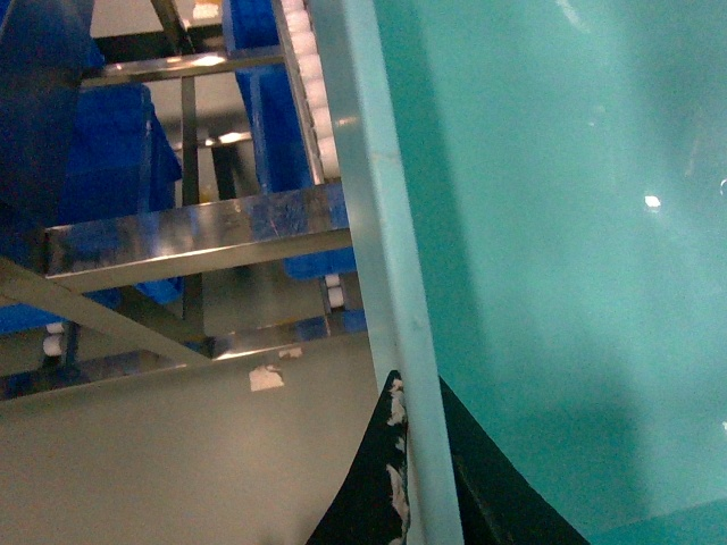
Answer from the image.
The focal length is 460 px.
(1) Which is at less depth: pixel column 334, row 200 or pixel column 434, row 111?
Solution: Pixel column 434, row 111.
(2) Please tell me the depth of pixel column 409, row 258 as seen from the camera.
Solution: 64 millimeters.
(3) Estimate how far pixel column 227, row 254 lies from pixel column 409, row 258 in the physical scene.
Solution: 275 millimeters.
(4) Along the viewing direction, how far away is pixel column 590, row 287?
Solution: 171 millimeters.
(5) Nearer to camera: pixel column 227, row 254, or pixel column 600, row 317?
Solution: Pixel column 600, row 317.
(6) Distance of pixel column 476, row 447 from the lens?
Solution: 71 millimeters.
